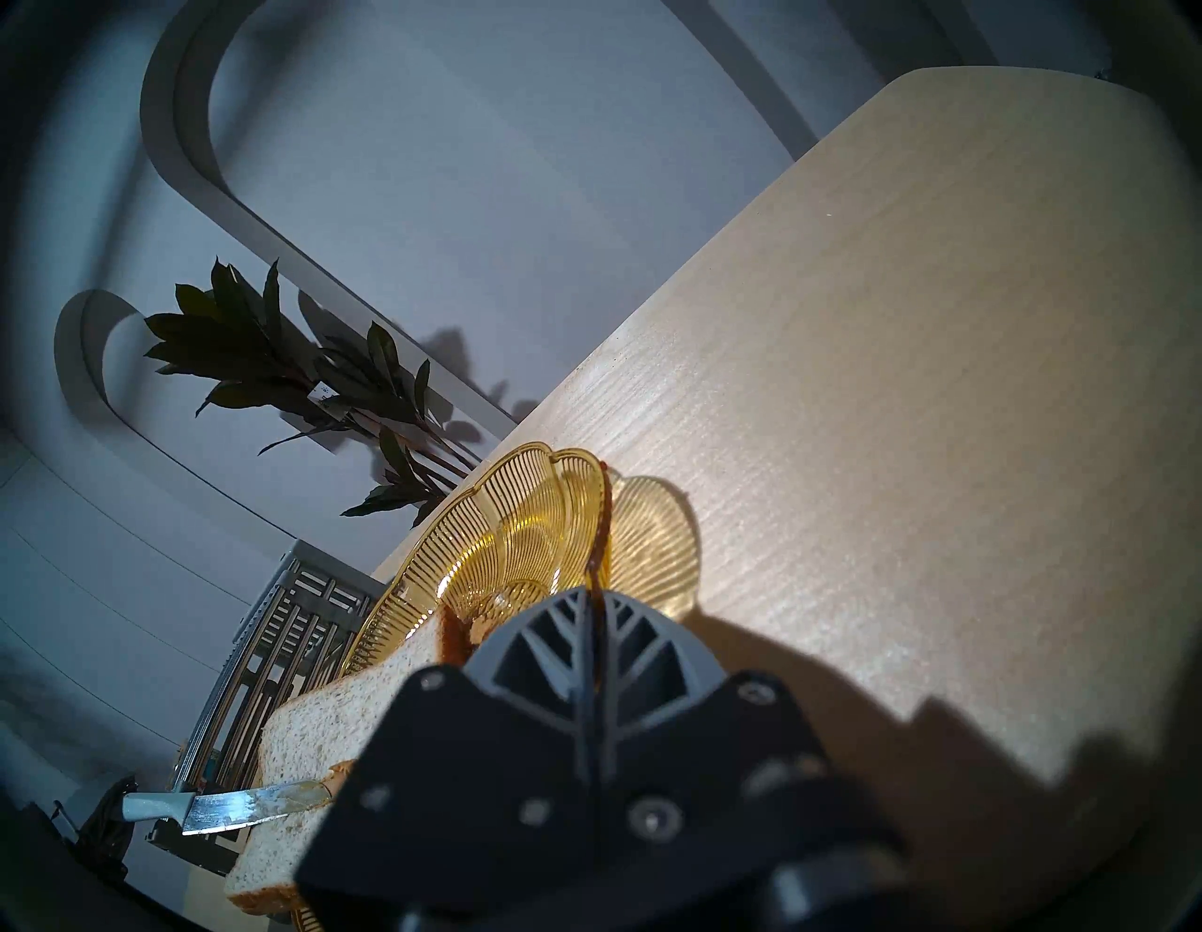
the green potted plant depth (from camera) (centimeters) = 117.7
